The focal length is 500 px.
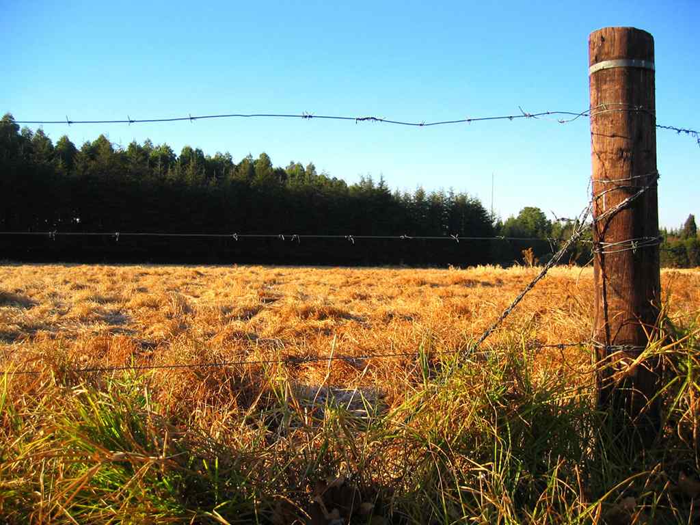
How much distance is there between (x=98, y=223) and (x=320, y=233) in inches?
537

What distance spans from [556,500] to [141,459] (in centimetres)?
160

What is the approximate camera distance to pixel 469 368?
7.79 ft

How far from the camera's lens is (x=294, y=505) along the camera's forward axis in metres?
1.88

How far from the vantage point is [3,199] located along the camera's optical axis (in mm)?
20359

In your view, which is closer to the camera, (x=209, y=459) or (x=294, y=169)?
(x=209, y=459)

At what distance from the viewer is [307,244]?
29.9 meters

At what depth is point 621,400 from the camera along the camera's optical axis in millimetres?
2314

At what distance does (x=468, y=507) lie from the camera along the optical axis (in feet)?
6.09

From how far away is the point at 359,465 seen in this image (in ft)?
6.77

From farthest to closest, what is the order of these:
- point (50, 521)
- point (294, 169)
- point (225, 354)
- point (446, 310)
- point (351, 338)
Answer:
point (294, 169) → point (446, 310) → point (351, 338) → point (225, 354) → point (50, 521)

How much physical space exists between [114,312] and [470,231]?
26.6m

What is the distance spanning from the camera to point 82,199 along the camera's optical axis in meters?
22.5

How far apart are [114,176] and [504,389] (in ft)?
80.0

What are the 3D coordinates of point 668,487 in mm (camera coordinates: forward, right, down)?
(2057, 1318, 930)

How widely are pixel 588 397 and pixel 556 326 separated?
1.32m

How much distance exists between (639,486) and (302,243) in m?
28.3

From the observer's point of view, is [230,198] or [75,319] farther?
[230,198]

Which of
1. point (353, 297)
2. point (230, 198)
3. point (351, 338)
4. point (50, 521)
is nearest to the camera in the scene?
point (50, 521)

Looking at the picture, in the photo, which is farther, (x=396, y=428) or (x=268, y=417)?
(x=268, y=417)

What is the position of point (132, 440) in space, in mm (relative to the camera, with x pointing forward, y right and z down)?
(1773, -777, 636)

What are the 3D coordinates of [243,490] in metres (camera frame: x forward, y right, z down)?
(1.85, -0.40, 0.85)

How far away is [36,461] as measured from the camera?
1794mm
